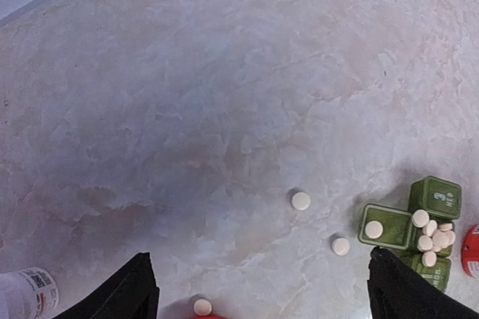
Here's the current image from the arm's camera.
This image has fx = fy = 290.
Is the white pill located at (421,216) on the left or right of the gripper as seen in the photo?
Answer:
Right.
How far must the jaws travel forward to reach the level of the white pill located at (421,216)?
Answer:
Approximately 6.3 centimeters.
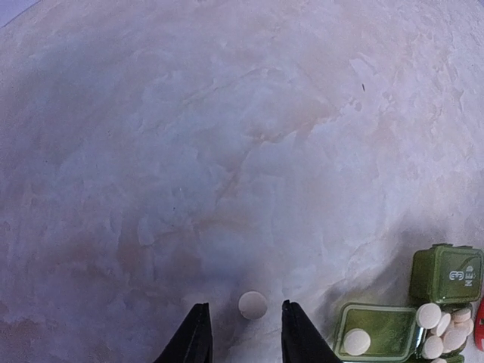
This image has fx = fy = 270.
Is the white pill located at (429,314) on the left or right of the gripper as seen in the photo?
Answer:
Right.
